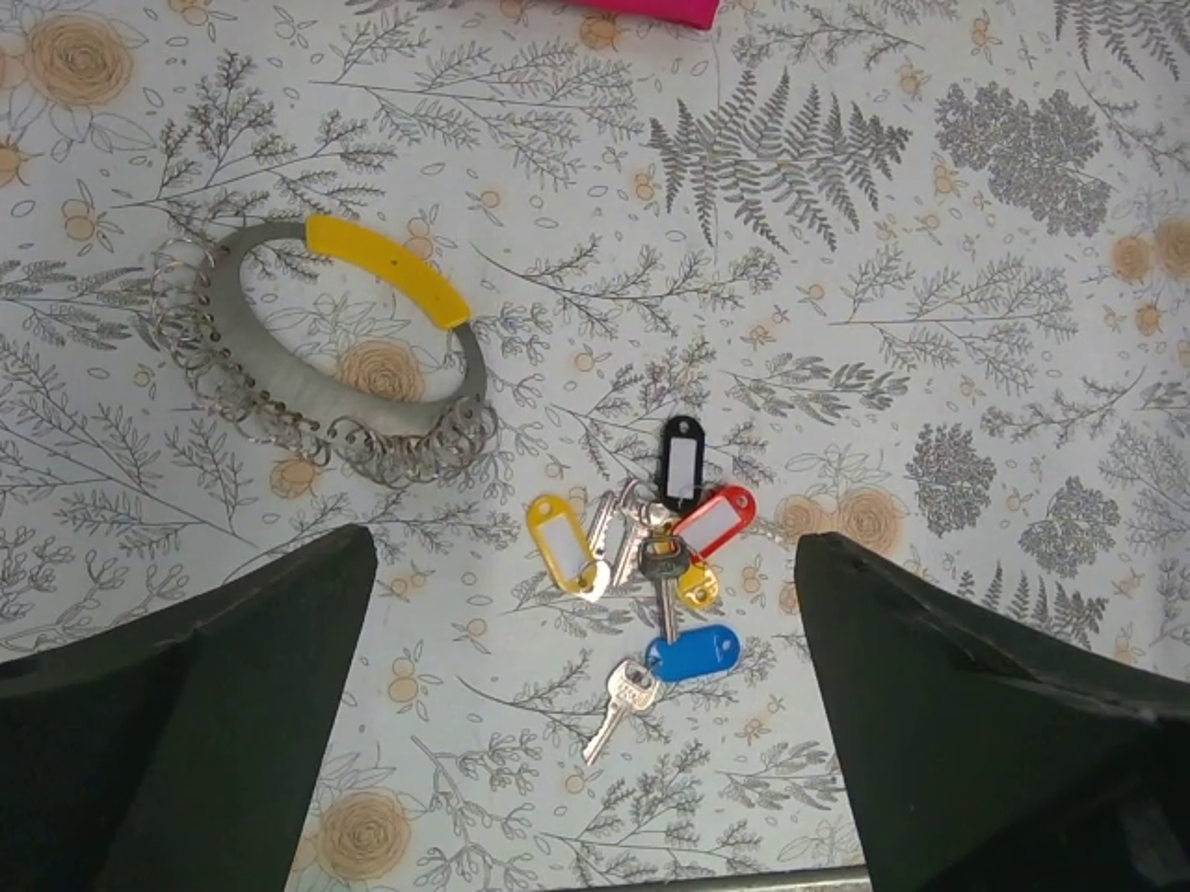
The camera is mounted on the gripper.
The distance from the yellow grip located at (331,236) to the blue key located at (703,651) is 26.1 centimetres.
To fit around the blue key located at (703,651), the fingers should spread 2.2 centimetres.
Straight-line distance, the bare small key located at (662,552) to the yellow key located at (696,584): 2.4 centimetres.
